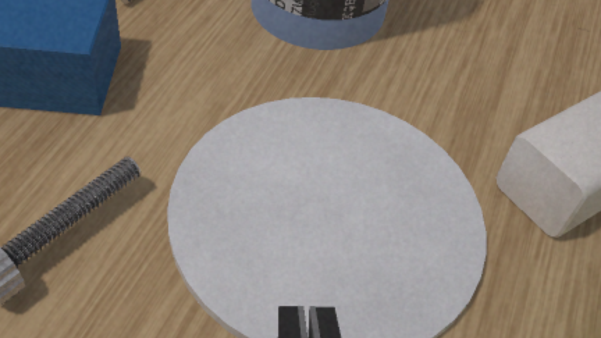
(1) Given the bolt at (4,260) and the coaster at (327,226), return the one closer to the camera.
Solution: the bolt
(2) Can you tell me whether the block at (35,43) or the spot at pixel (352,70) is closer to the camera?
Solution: the block at (35,43)
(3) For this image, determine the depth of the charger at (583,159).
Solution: 213 millimeters
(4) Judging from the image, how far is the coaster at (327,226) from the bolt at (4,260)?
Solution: 94 millimeters
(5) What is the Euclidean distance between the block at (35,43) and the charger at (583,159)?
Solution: 174 millimeters
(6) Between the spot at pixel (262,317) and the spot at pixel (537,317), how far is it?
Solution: 81 millimeters
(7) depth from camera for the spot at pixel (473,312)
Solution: 207 millimeters
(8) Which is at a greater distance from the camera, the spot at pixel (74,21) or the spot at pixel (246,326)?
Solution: the spot at pixel (74,21)
